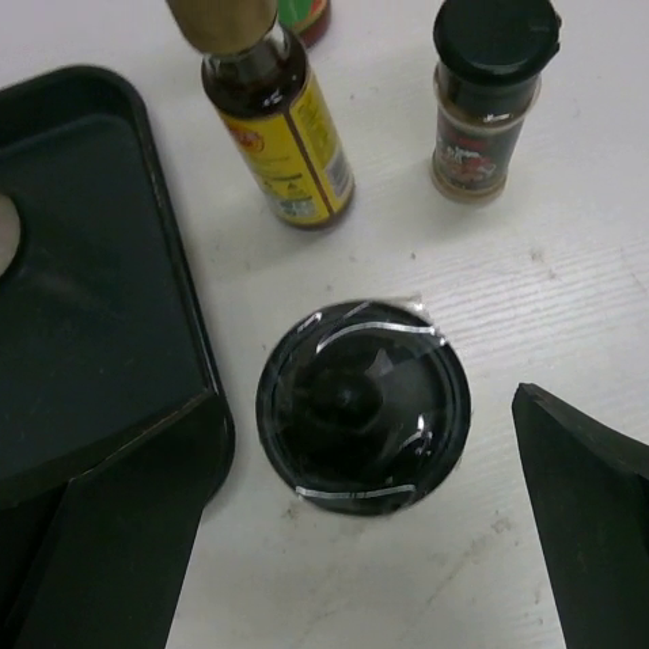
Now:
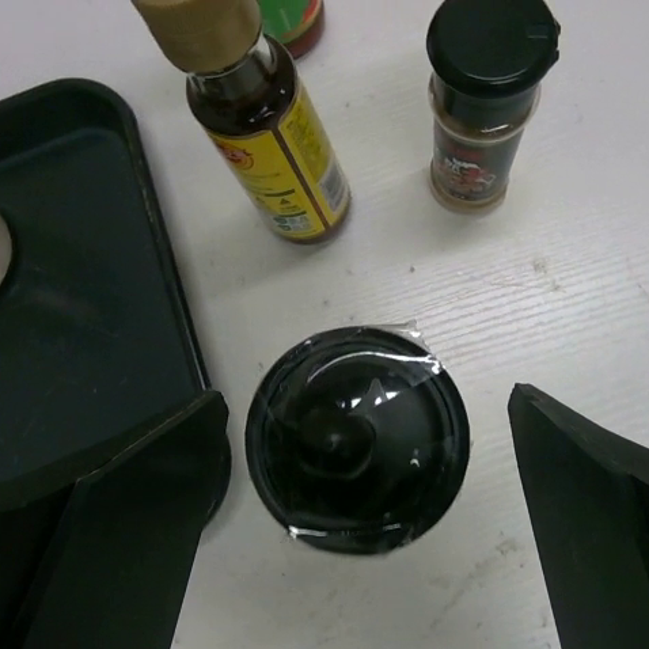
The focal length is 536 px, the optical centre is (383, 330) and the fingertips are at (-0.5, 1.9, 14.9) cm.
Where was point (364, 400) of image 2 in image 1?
[371, 369]
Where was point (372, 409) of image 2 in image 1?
[379, 377]
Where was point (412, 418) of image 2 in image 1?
[416, 386]
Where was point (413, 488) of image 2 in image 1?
[416, 452]
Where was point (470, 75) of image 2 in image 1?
[475, 64]
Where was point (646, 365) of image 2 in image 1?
[639, 352]
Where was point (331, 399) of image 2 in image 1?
[340, 366]
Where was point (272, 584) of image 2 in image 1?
[273, 560]
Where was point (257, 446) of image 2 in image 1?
[267, 413]
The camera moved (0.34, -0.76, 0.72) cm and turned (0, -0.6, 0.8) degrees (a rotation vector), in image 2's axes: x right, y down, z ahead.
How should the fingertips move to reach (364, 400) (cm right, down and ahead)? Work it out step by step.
In image 1: (371, 369)
Lens distortion: small
With the camera's turn undone = (371, 369) rotated by (0, 0.6, -0.8) degrees = (377, 369)
Disparity in y = 369 - 400 = -31 px
Pixels from centre = 369 - 330 = 39 px
Depth = (focal length * move down - pixels from centre * move ahead) / disparity = (536 * (-0.76) - 39 * 0.72) / (-31) = (-407.36 - 28.08) / (-31) = -435.44 / (-31) = 14.0 cm
Right of the camera = (x - centre x) * depth / focal length = (364 - 383) * 14.0 / 536 = -0.5 cm
Down from the camera = (y - centre y) * depth / focal length = (400 - 330) * 14.0 / 536 = 1.8 cm
From the fingertips = (right, down, depth) - fingertips = (-0.5, 1.8, 14.0) - (-0.5, 1.9, 14.9) = (0.0, -0.1, -0.9) cm
Between the fingers? yes
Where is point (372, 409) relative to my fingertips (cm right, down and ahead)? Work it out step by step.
In image 1: (379, 377)
Lens distortion: small
With the camera's turn undone = (379, 377) rotated by (0, 0.6, -0.8) degrees = (385, 377)
Disparity in y = 377 - 409 = -32 px
Pixels from centre = 377 - 330 = 47 px
Depth = (focal length * move down - pixels from centre * move ahead) / disparity = (536 * (-0.76) - 47 * 0.72) / (-32) = (-407.36 - 33.84) / (-32) = -441.2 / (-32) = 13.8 cm
Right of the camera = (x - centre x) * depth / focal length = (372 - 383) * 13.8 / 536 = -0.3 cm
Down from the camera = (y - centre y) * depth / focal length = (409 - 330) * 13.8 / 536 = 2.0 cm
From the fingertips = (right, down, depth) - fingertips = (-0.3, 2.0, 13.8) - (-0.5, 1.9, 14.9) = (0.2, 0.1, -1.1) cm
Between the fingers? yes
